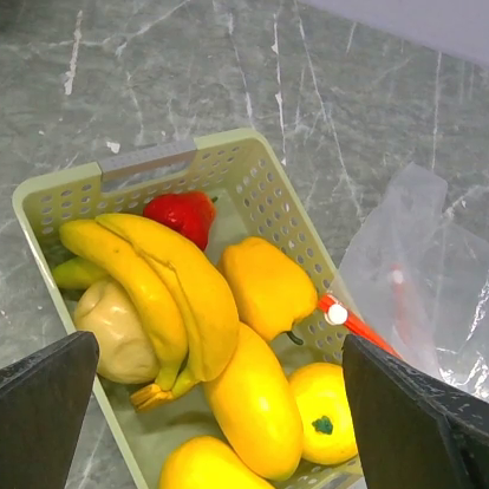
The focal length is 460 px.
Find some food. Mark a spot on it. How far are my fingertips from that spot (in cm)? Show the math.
Where the fingertips would meet: pixel (240, 345), depth ≈ 14.9 cm
Food: pixel (252, 401), depth ≈ 31.1 cm
Forward = object depth - fingertip depth = 31.1 - 14.9 = 16.2 cm
Right of the fingertips ≈ 0.9 cm
Down from the fingertips ≈ 5.8 cm
Distance = √(forward² + right² + down²) = √(16.2² + 0.9² + 5.8²) = 17.2 cm
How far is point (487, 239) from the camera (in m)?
0.588
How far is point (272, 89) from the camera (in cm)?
52.6
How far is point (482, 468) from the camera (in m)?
0.062
